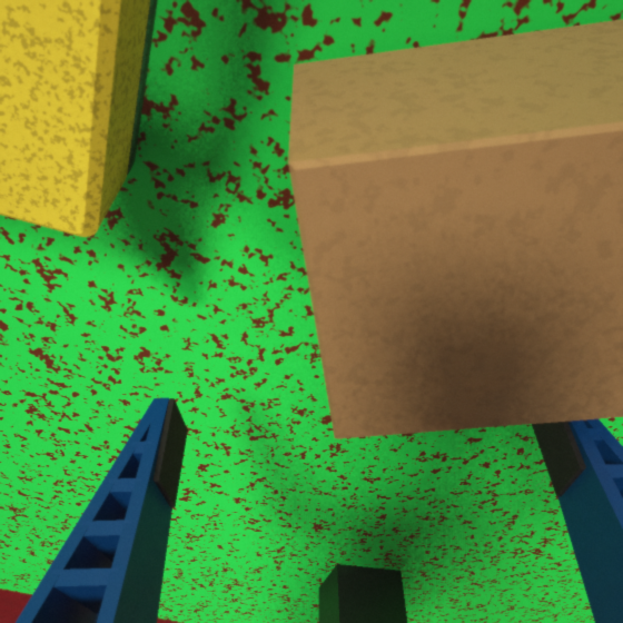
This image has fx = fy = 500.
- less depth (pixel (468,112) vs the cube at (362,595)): pixel (468,112)
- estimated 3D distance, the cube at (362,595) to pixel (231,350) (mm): 179
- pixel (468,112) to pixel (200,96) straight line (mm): 58
